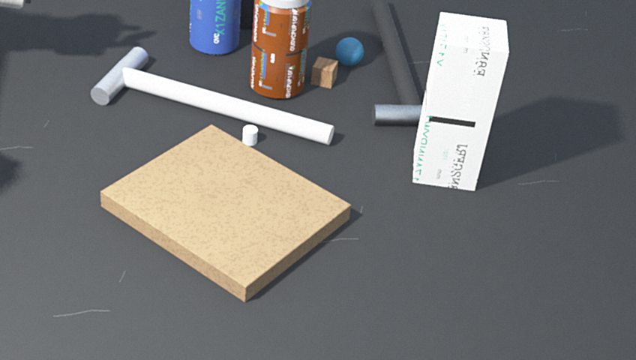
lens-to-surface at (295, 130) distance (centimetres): 125
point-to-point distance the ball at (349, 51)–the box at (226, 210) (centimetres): 38
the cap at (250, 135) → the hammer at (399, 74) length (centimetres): 25
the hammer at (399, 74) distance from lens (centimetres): 136
